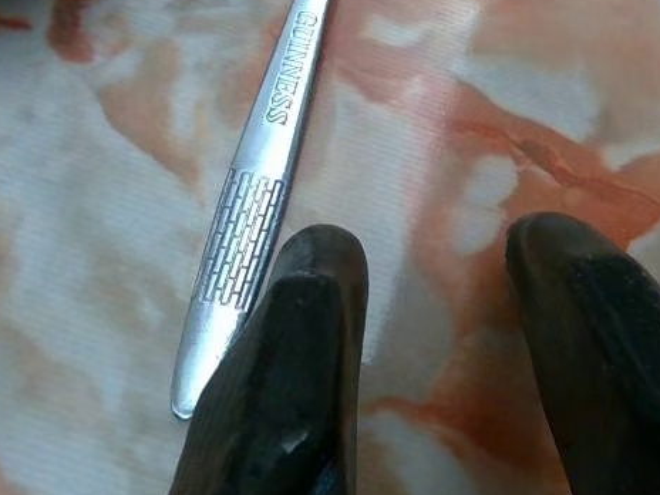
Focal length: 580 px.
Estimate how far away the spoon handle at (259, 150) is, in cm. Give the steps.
Actual size ≈ 1.2 cm
Endpoints: (239, 144), (295, 161)
Apparent size = √((295 - 239)² + (161 - 144)²) = 59 px
Distance = focal length · actual size / apparent size = 580 · 1.2 / 59 = 11.8 cm
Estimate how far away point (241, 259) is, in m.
0.110
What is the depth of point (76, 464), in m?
0.096
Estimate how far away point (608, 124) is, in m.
0.127
